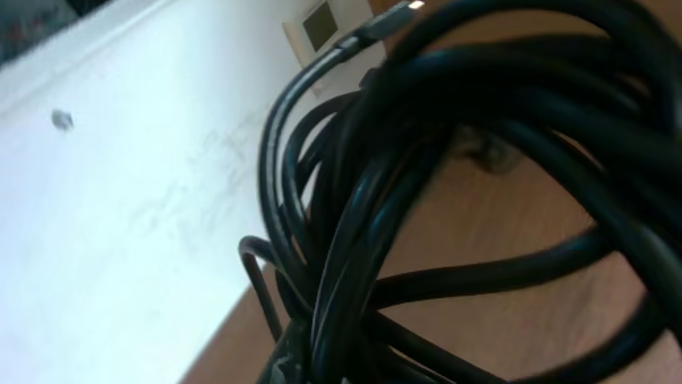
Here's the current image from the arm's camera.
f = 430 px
Prompt: How big is the depth gap between the spot at (x=240, y=292) and the spot at (x=61, y=341)?
Response: 19.1 centimetres.

Prompt: How big is the depth gap between the spot at (x=153, y=118) and the spot at (x=65, y=108)?
Response: 7.5 centimetres.

Prompt: how far away is the spot at (x=240, y=292) from the spot at (x=602, y=296)
Response: 45.1 centimetres.

Prompt: Estimate depth: the spot at (x=53, y=312).
Response: 42.1 centimetres.

Prompt: Let me know the depth of the spot at (x=135, y=164).
Response: 47.8 centimetres.

Prompt: Roughly how far is the spot at (x=135, y=164) from the spot at (x=153, y=118) in the actual scene?
Response: 5.8 centimetres.

Prompt: Measure the straight-line distance from the spot at (x=65, y=108) to the spot at (x=61, y=341).
Response: 23.7 centimetres.

Prompt: How far back from the lens is the spot at (x=602, y=296)?
Response: 43.2 centimetres.

